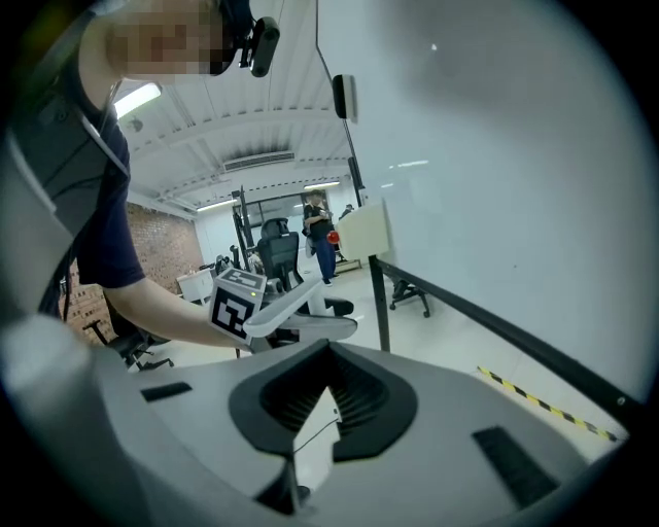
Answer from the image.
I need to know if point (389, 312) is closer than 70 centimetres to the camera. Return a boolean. false
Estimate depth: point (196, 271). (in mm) It's roughly 3656 millimetres from the lens.
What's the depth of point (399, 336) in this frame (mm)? Estimated at 1169 millimetres.
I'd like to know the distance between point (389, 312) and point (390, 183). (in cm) ~154.8 centimetres
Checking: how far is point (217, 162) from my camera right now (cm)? It's 245.0 centimetres away.
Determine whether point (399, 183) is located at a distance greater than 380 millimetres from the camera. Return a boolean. false
